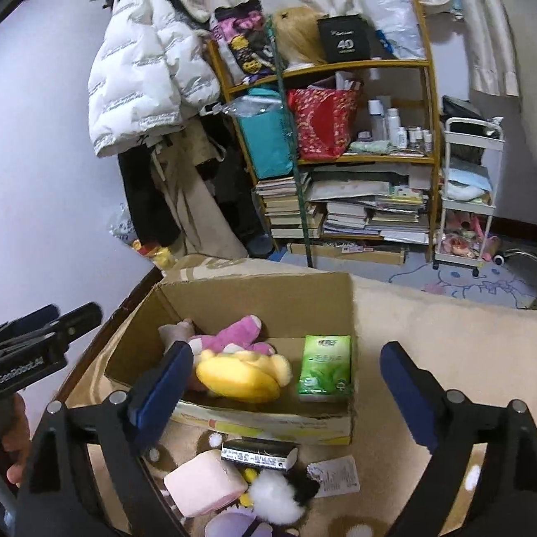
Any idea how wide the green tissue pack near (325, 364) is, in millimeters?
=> 53 mm
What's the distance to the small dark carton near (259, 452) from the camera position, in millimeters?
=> 189 mm
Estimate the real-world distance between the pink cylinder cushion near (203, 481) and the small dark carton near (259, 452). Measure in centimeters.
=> 6 cm
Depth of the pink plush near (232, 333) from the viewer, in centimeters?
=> 29 cm
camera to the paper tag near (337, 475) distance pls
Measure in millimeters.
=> 186 mm
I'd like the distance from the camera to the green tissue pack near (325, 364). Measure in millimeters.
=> 257 mm
